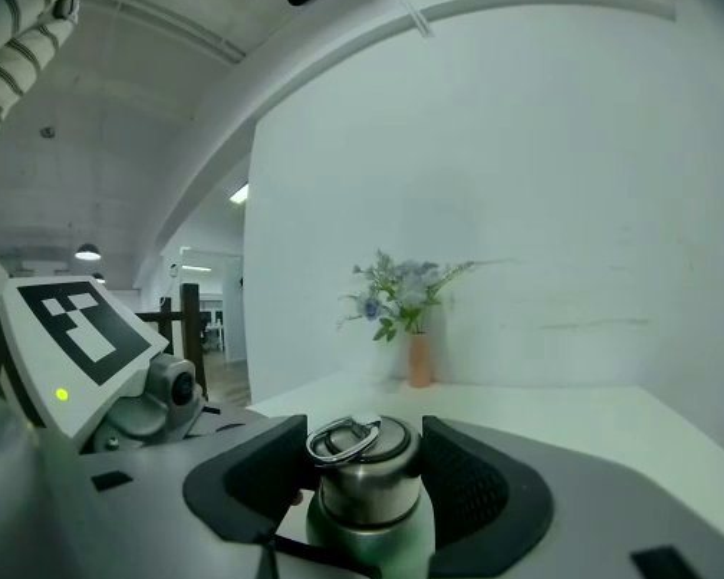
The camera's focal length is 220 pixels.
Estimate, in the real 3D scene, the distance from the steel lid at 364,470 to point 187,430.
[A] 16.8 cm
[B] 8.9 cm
B
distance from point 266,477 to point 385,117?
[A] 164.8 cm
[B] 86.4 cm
B
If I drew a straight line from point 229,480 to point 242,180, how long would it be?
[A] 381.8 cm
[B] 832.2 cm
A
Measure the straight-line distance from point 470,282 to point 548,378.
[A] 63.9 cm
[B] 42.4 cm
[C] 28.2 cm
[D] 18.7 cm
C
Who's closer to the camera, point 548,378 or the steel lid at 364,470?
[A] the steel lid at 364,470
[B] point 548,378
A
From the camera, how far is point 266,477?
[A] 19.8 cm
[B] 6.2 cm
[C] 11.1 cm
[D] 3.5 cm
B
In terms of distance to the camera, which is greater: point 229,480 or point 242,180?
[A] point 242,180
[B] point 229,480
A
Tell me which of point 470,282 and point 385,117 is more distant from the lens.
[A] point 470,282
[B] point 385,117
B
